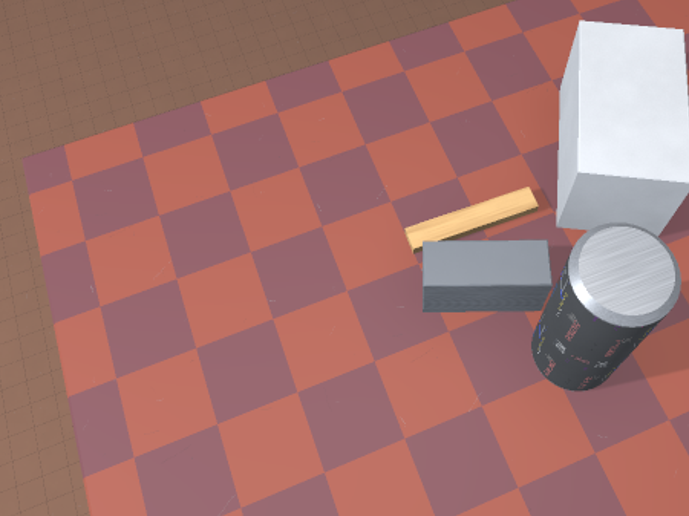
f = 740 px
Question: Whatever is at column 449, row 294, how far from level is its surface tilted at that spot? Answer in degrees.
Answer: about 90 degrees

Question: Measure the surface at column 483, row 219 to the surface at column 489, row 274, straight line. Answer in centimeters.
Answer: about 7 centimetres

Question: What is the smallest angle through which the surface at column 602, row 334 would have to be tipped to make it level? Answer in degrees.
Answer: about 90 degrees

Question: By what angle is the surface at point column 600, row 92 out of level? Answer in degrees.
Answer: about 0 degrees

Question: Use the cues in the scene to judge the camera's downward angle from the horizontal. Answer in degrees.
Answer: about 66 degrees

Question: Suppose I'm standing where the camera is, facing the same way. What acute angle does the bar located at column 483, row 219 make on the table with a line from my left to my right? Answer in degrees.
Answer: about 18 degrees

